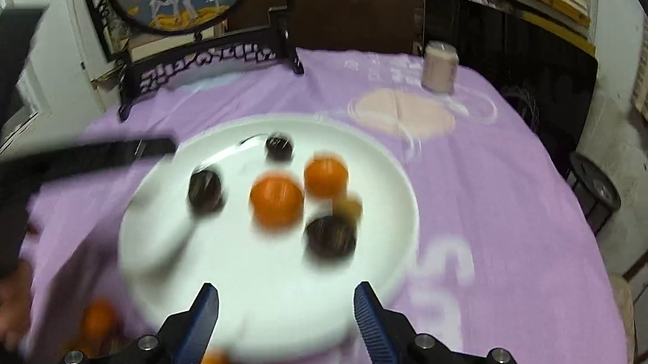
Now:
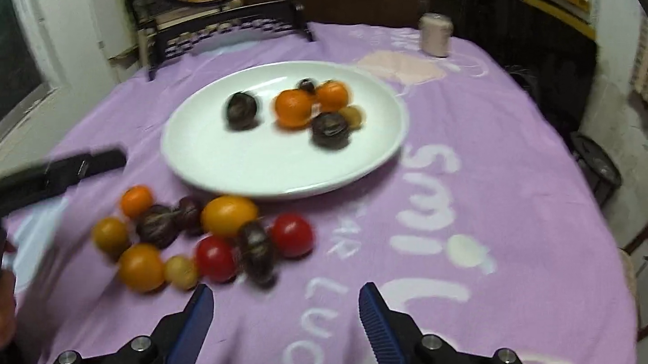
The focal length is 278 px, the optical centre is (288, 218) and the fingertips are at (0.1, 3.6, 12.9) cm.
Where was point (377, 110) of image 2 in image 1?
[382, 195]
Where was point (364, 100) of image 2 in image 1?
[366, 180]
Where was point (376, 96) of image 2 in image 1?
[381, 173]
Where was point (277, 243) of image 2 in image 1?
out of view
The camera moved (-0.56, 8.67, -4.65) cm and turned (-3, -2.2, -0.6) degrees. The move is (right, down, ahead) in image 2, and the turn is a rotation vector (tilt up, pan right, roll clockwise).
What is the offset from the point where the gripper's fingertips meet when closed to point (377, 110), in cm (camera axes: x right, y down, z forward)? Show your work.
In image 1: (382, 195)
Lens distortion: too large to triangulate
Depth ≈ 28.2 cm
Right of the camera ≈ 9.9 cm
Down from the camera ≈ -12.1 cm
Offset = (right, down, depth) − fingertips = (9.9, -12.1, 28.2) − (0.1, 3.6, 12.9) = (9.8, -15.7, 15.3) cm
Between the fingers? no
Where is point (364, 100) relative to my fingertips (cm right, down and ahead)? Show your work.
In image 1: (366, 180)
Lens distortion: too large to triangulate
Depth ≈ 30.0 cm
Right of the camera ≈ 9.0 cm
Down from the camera ≈ -14.0 cm
Offset = (right, down, depth) − fingertips = (9.0, -14.0, 30.0) − (0.1, 3.6, 12.9) = (8.9, -17.6, 17.1) cm
Between the fingers? no
